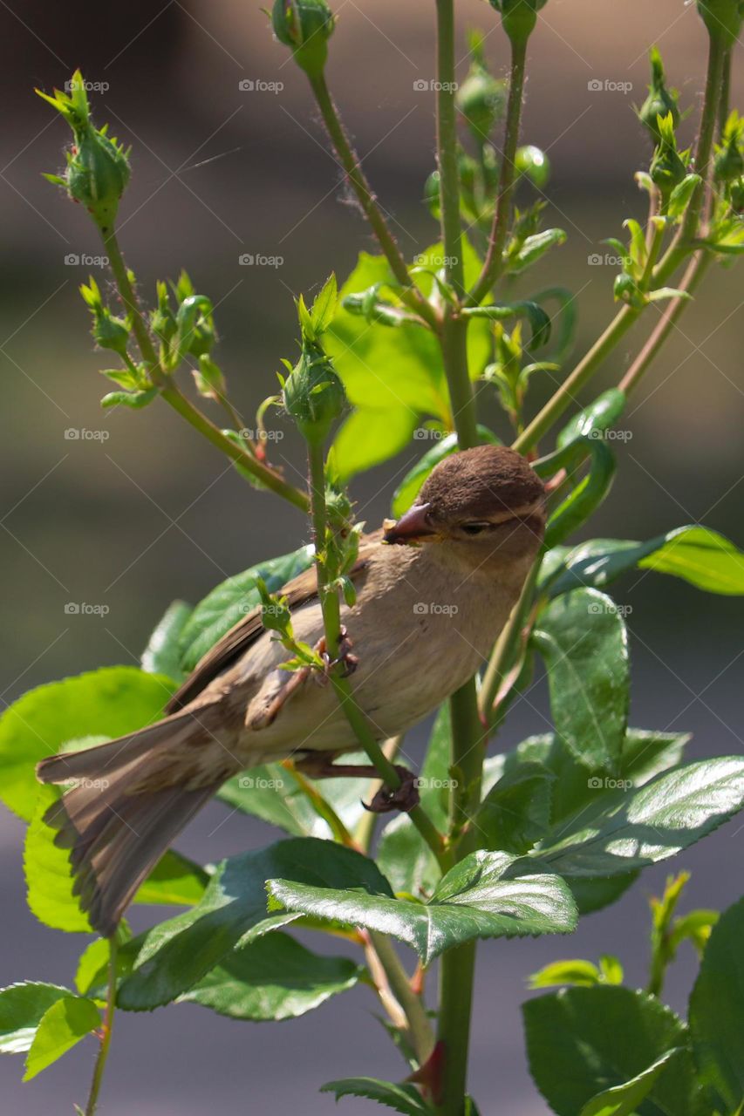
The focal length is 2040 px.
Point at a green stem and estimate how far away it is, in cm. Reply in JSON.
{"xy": [334, 643], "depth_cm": 39.1}
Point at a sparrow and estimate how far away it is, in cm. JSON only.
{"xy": [301, 717], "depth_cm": 50.9}
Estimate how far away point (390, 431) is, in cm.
51.9
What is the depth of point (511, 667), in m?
0.466
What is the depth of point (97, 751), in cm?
48.4
